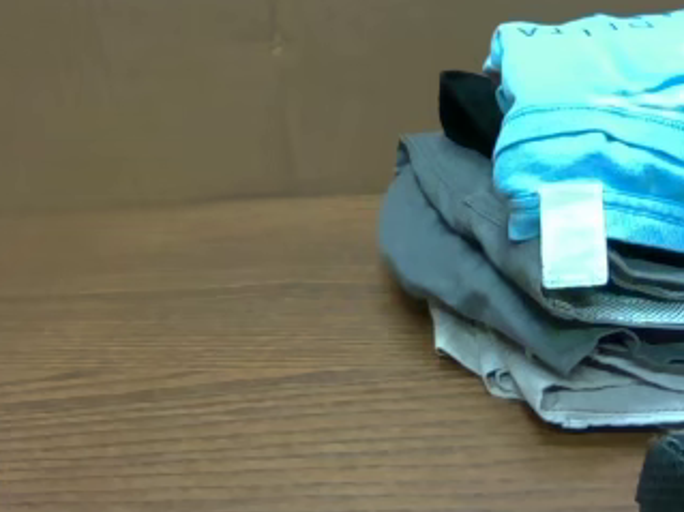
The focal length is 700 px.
* **farther one between the small black cloth at 466,99 and the beige garment at 663,395:** The small black cloth
* **farther of the gray garment at 492,249 and the surface at 329,360:** The surface at 329,360
* **the surface at 318,223 camera range:** 58.9 centimetres
* **distance from the surface at 161,144 to the beige garment at 663,395:** 46.3 centimetres
* **the surface at 247,313 depth value:** 47.7 centimetres
* **estimated depth of the surface at 650,260:** 32.5 centimetres
* **estimated depth of the surface at 357,502:** 32.9 centimetres
* **the surface at 161,144 distance to camera:** 62.9 centimetres
